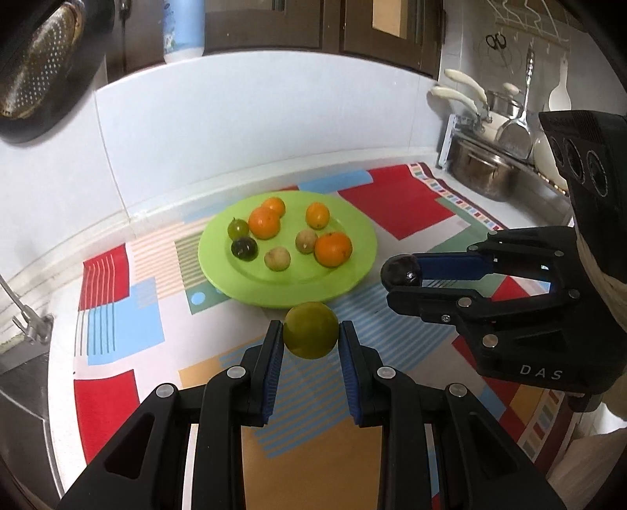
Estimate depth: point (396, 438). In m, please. 0.049 metres
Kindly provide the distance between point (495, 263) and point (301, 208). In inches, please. 10.8 inches
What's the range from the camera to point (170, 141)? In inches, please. 9.8 inches
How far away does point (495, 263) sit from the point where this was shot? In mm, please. 121 millimetres
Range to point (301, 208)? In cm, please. 34.7 centimetres
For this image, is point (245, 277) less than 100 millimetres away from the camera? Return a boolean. False
